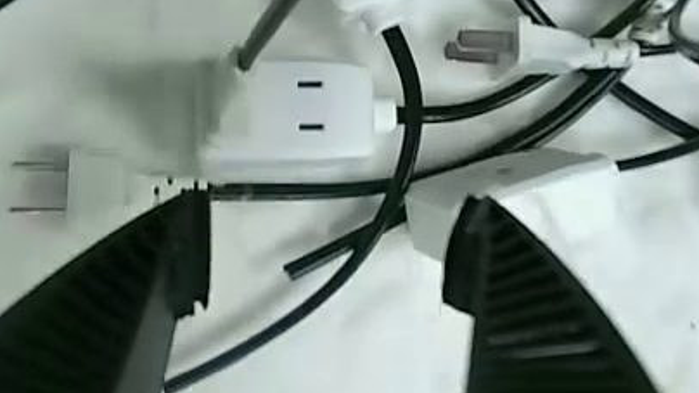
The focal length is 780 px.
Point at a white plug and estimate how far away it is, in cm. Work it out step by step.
Location: (530, 51)
Edge pixels: (458, 32), (628, 65)
Span in the image = √((628 − 458)² + (65 − 32)²) = 173 px
Actual span ≈ 4.8 cm
Distance = focal length × actual span ÷ span in the image = 780 × 4.8 ÷ 173 = 21.6 cm
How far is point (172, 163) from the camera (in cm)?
21.8
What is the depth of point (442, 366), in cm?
21.2
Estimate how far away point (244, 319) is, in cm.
21.0
